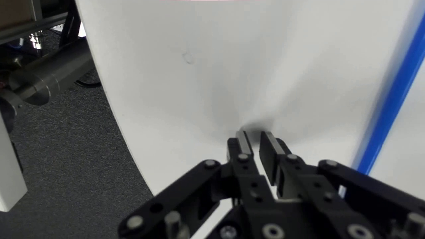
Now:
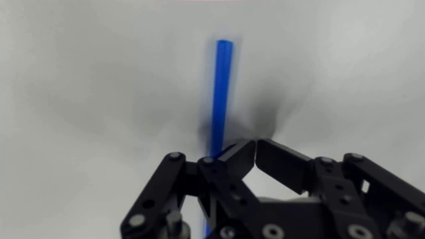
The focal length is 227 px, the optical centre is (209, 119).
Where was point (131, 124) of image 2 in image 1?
[310, 78]
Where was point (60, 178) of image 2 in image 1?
[227, 129]
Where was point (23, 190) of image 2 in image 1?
[194, 138]
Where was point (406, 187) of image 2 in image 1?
on the gripper
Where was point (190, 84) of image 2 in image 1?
[389, 33]
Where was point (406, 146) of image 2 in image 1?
out of view
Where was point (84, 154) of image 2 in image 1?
[255, 107]
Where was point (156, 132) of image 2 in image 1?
[332, 87]
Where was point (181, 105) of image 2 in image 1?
[369, 58]
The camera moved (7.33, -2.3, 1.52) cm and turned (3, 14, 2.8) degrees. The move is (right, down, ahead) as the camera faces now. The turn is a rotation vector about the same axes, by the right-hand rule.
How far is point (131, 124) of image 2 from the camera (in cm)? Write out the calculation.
In image 1: (310, 78)
Lens distortion: small
Without the rotation = (310, 78) rotated by (-3, -14, -2.8) degrees = (247, 89)
Disparity in x = 247 - 131 = 116 px
Pixels from centre = 247 - 209 = 38 px
Depth = (focal length * move right - pixels from centre * move ahead) / disparity = (227 * 7.33 - 38 * 1.52) / 116 = (1663.91 - 57.76) / 116 = 1606.15 / 116 = 13.8 cm
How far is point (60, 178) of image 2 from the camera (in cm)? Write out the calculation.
In image 1: (227, 129)
Lens distortion: small
Without the rotation = (227, 129) rotated by (-3, -14, -2.8) degrees = (172, 142)
Disparity in x = 172 - 60 = 112 px
Pixels from centre = 172 - 209 = -37 px
Depth = (focal length * move right - pixels from centre * move ahead) / disparity = (227 * 7.33 - (-37) * 1.52) / 112 = (1663.91 - (-56.24)) / 112 = 1720.15 / 112 = 15.4 cm
